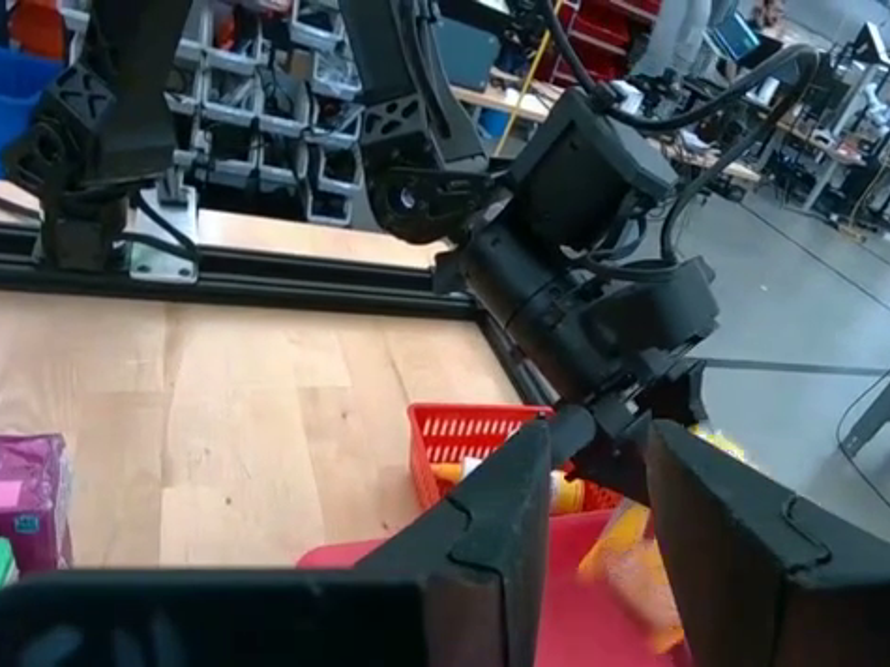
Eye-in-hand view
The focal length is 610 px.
> How far is the purple box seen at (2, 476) laterally from where the fingertips are? Reply in plain English.
21.0 centimetres to the left or so.
> Compute the distance along the gripper's forward axis from the finger tips to the purple box. Reply in plain English.
Roughly 9.6 centimetres.
